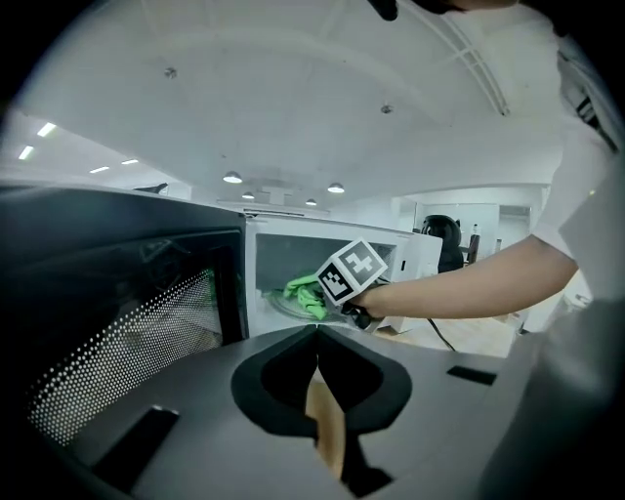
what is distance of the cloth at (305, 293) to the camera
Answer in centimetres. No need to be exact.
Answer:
The cloth at (305, 293) sits about 34 cm away.
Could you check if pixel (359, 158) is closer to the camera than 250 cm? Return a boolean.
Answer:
False
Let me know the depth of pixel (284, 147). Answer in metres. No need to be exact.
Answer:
Maybe 3.65 m.
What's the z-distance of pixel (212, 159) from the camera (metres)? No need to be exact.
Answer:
Estimated at 3.47 m.
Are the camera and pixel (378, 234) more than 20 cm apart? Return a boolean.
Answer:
True
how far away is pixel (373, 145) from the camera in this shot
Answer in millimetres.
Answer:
Close to 3055 mm.
